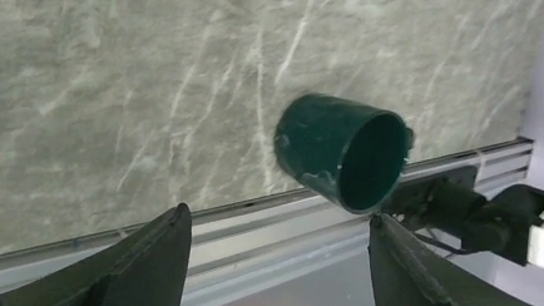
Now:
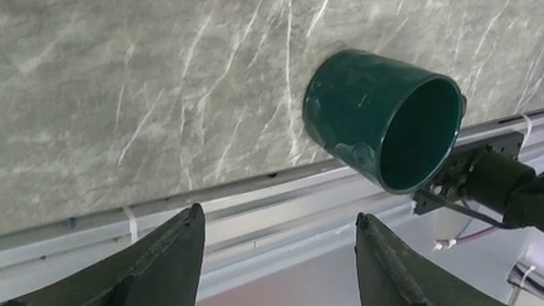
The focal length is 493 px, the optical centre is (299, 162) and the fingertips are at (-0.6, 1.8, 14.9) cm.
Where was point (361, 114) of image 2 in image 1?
[322, 146]
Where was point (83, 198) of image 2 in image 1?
[86, 221]
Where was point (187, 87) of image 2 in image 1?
[175, 126]
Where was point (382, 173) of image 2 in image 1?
[343, 196]
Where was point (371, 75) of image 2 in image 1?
[330, 113]
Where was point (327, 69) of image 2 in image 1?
[294, 110]
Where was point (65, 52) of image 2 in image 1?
[76, 97]
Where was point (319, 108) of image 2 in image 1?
[287, 143]
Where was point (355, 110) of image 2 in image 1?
[317, 143]
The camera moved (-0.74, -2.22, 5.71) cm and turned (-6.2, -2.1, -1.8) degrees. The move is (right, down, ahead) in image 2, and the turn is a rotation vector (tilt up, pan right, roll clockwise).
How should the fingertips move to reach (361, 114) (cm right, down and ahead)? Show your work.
Match in image 1: (322, 146)
Lens distortion: small
Corrected for the turn = (322, 146) rotated by (6.2, 2.1, 1.8) degrees = (342, 93)
Disparity in y = 93 - 114 = -21 px
Pixels from centre = 93 - 162 = -69 px
Depth = (focal length × move down - pixels from centre × move ahead) / disparity = (493 × (-2.22) - (-69) × 5.71) / (-21) = (-1094.46 - (-393.99)) / (-21) = -700.47 / (-21) = 33.4 cm
Right of the camera = (x - centre x) × depth / focal length = (361 - 299) × 33.4 / 493 = 4.2 cm
Down from the camera = (y - centre y) × depth / focal length = (114 - 162) × 33.4 / 493 = -3.3 cm
From the fingertips = (right, down, depth) - fingertips = (4.2, -3.3, 33.4) - (-0.6, 1.8, 14.9) = (4.8, -5.1, 18.5) cm
Is that point where the fingertips would close? no
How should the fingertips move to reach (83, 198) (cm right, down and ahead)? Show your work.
Match in image 1: (86, 221)
Lens distortion: small
Corrected for the turn = (86, 221) rotated by (6.2, 2.1, 1.8) degrees = (108, 161)
Disparity in y = 161 - 198 = -37 px
Pixels from centre = 161 - 162 = -1 px
Depth = (focal length × move down - pixels from centre × move ahead) / disparity = (493 × (-2.22) - (-1) × 5.71) / (-37) = (-1094.46 - (-5.71)) / (-37) = -1088.75 / (-37) = 29.4 cm
Right of the camera = (x - centre x) × depth / focal length = (83 - 299) × 29.4 / 493 = -12.9 cm
Down from the camera = (y - centre y) × depth / focal length = (198 - 162) × 29.4 / 493 = 2.1 cm
From the fingertips = (right, down, depth) - fingertips = (-12.9, 2.1, 29.4) - (-0.6, 1.8, 14.9) = (-12.3, 0.3, 14.5) cm
Is that point where the fingertips would close? no
